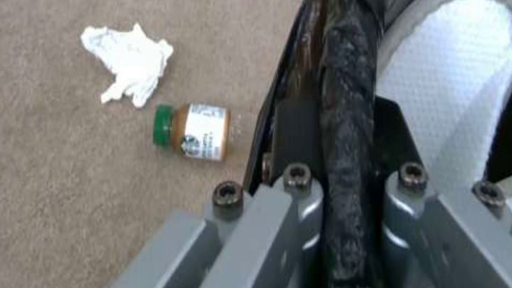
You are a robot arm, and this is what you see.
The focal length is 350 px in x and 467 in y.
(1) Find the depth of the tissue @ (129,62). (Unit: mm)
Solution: About 477 millimeters.
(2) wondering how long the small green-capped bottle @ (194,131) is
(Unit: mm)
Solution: About 91 millimeters.
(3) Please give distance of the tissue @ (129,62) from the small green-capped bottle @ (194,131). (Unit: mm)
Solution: About 130 millimeters.
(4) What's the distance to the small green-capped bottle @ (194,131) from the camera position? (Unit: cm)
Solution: About 43.2 centimeters.
